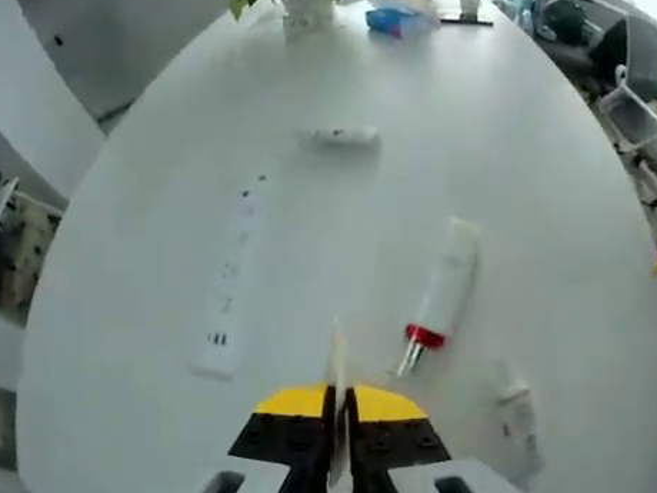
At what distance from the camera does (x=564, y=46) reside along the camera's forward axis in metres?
0.921

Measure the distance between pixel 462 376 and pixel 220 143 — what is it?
49.8cm

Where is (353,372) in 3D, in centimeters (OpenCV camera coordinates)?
(2.3, 12.1, 27.3)

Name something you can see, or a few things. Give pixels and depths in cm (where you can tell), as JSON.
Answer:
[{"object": "red cap", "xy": [426, 336], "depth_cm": 24.4}, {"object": "wide white oval table", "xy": [157, 233], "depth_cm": 41.8}, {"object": "long white power strip", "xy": [229, 290], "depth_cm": 34.4}, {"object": "white tube", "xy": [336, 369]}, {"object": "smaller white bottle", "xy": [519, 409], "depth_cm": 19.6}]

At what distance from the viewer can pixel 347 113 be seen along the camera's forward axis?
0.453 metres

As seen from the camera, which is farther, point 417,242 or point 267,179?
point 267,179

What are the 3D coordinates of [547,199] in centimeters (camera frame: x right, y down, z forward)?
(28.1, -6.2, 31.3)

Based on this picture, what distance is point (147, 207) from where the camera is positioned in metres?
0.454

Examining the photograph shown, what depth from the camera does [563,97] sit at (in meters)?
0.398

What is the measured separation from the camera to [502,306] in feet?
0.884

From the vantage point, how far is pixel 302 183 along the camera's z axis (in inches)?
15.67

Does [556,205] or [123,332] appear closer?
[556,205]

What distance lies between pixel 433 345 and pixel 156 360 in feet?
1.063

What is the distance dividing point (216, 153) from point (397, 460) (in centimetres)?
51.0

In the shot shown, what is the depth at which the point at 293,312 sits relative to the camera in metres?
0.315

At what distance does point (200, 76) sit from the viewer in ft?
2.216

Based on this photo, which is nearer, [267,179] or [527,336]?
[527,336]

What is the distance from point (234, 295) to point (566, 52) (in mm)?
1740
